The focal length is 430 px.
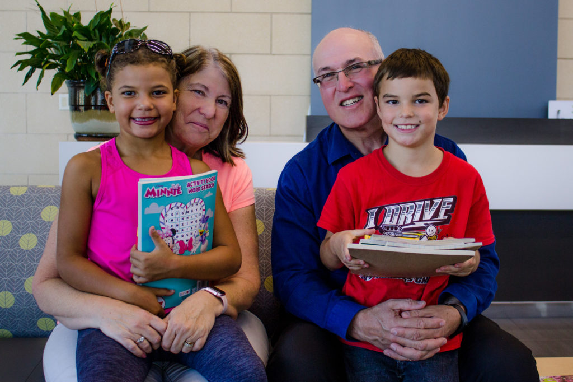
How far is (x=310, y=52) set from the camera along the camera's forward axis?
10.5ft

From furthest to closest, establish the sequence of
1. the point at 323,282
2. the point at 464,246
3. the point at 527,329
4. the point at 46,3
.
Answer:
1. the point at 46,3
2. the point at 527,329
3. the point at 323,282
4. the point at 464,246

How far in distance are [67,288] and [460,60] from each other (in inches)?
113

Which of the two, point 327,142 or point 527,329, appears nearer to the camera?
point 327,142

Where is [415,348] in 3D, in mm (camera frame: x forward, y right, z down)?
(1012, 304, 372)

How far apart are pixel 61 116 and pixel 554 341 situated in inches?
142

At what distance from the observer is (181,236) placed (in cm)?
101

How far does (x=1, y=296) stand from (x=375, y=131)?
1.33 metres

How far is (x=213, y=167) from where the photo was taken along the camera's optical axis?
1367 mm

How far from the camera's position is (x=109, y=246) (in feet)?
3.37

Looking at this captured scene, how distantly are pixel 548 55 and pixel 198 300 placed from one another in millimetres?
3097

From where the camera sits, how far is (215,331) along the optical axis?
1.00 m

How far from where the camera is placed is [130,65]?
107 cm

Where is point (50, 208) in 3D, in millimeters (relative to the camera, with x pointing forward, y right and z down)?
(1456, -801, 60)

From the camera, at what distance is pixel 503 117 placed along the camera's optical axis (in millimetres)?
2992

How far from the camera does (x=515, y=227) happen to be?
9.36 feet

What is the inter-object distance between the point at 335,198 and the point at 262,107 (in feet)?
7.40

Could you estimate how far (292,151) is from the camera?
82.0 inches

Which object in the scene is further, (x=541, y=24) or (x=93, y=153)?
(x=541, y=24)

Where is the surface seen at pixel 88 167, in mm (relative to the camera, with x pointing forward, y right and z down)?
(1022, -472, -57)

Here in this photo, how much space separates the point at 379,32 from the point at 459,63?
0.61 metres

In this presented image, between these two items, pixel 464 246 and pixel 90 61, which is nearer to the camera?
pixel 464 246

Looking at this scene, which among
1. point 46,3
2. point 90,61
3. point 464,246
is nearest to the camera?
point 464,246
